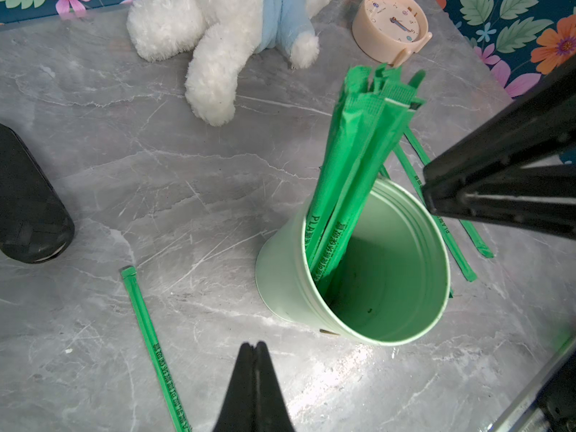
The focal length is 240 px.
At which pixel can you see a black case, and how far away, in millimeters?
(6, 187), 202 millimeters

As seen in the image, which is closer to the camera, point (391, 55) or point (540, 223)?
point (540, 223)

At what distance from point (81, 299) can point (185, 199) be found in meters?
0.15

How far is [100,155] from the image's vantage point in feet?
0.89

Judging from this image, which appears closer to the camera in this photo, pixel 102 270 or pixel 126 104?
pixel 102 270

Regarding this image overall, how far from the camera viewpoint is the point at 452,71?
513mm

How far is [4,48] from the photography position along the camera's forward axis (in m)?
0.27

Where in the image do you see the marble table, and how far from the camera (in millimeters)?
[111,168], 270 millimeters

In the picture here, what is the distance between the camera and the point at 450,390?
12.50 inches

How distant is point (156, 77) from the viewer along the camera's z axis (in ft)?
1.06

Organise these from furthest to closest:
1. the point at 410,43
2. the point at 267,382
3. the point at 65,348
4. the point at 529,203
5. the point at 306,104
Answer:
the point at 410,43, the point at 306,104, the point at 65,348, the point at 529,203, the point at 267,382

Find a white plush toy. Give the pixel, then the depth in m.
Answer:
(222,37), 0.283 m

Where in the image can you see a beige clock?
(391, 26)

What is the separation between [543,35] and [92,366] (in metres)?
0.86

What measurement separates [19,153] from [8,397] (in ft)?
0.73

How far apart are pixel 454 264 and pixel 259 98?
36.0 centimetres

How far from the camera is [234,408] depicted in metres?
0.06

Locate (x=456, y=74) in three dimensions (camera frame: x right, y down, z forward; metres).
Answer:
(0.318, -0.255, 0.512)

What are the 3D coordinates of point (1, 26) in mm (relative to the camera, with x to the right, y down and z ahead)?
(-387, -242, 279)

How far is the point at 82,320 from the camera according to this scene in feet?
0.72

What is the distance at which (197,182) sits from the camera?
0.30 m
